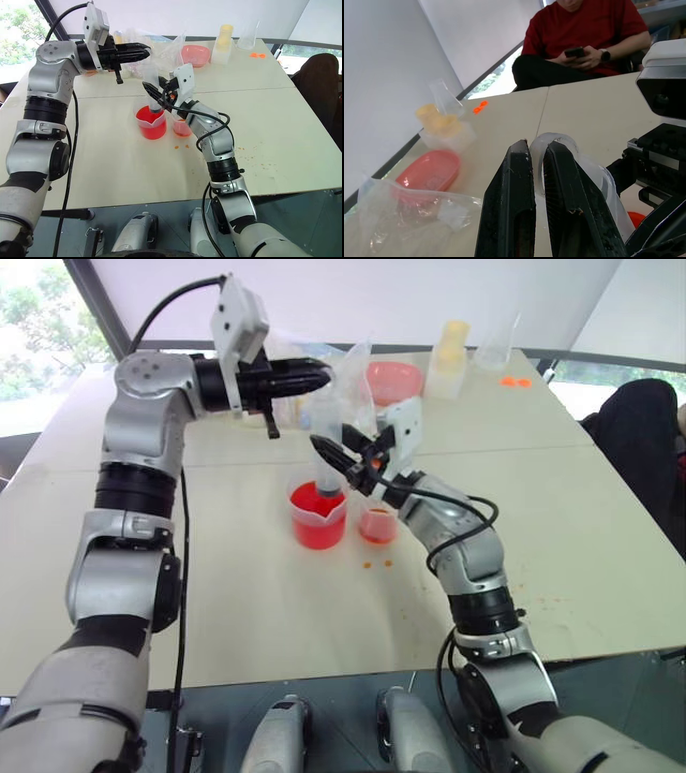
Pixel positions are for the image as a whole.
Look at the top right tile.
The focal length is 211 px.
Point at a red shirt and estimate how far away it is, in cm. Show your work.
Position in the image: (582, 27)
Endpoints: (526, 35), (638, 14)
Size in pixels = √((638 - 526)² + (35 - 14)²) = 114 px
Real size ≈ 53.1 cm
Distance = focal length × real size / size in pixels = 211 × 53.1 / 114 = 98.3 cm
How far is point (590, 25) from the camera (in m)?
0.969
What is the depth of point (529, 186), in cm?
6.5
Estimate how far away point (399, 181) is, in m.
0.434
